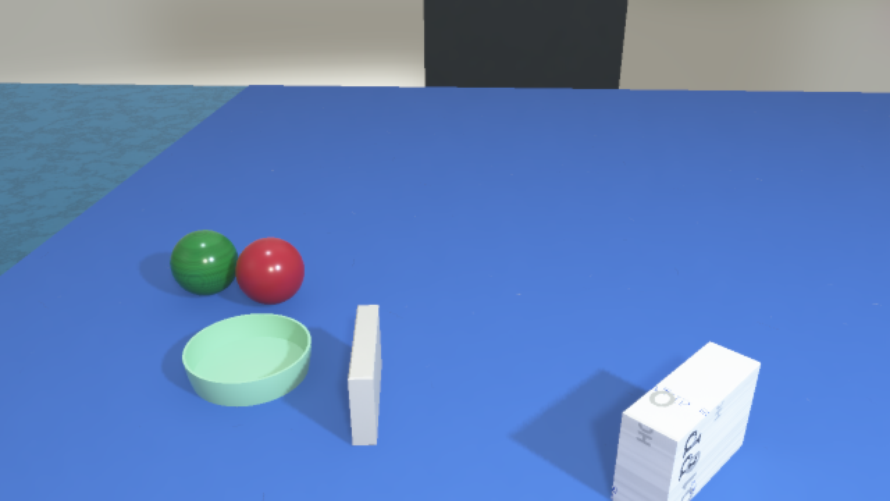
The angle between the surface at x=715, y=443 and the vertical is 0°.
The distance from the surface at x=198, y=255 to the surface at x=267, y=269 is 2 inches.
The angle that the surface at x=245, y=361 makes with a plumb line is 90°.
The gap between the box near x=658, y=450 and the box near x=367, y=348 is 4 inches.
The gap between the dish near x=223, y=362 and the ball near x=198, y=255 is 2 inches.
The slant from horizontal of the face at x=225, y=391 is 83°.
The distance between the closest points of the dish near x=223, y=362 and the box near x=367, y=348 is 1 inch.
